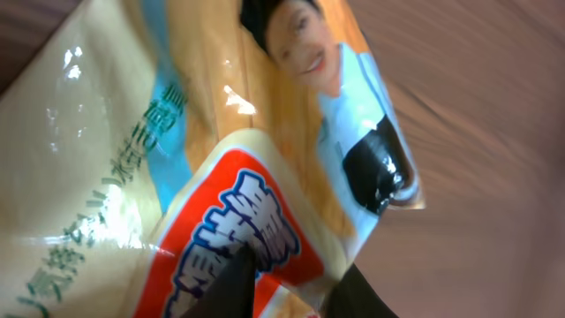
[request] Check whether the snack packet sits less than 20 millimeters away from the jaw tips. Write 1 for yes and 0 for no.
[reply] 0
